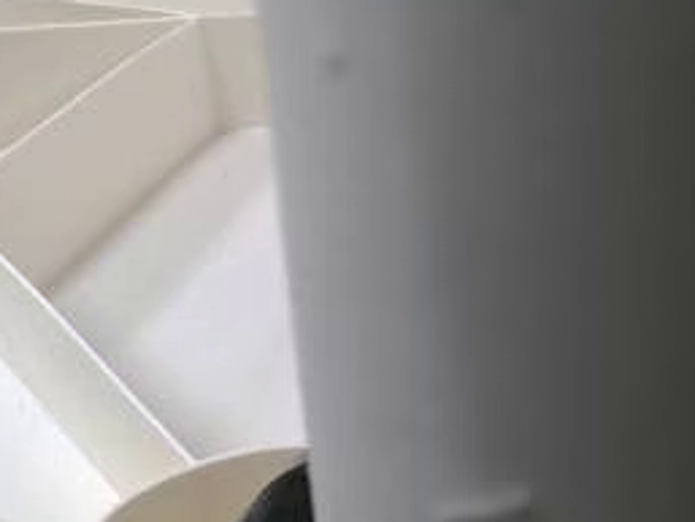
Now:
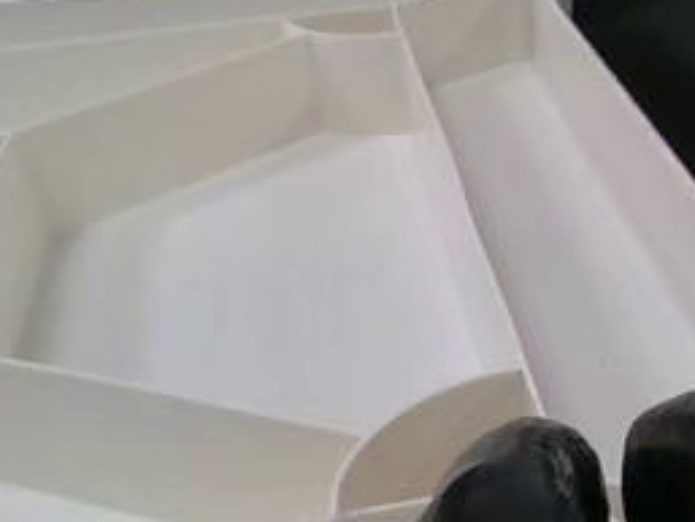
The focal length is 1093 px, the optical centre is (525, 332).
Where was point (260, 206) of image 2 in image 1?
hidden
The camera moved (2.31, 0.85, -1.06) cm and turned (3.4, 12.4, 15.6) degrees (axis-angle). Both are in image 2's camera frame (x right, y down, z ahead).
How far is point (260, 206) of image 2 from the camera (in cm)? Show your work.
Match in image 1: hidden, so can't triangulate
Estimated depth ≈ 31.5 cm
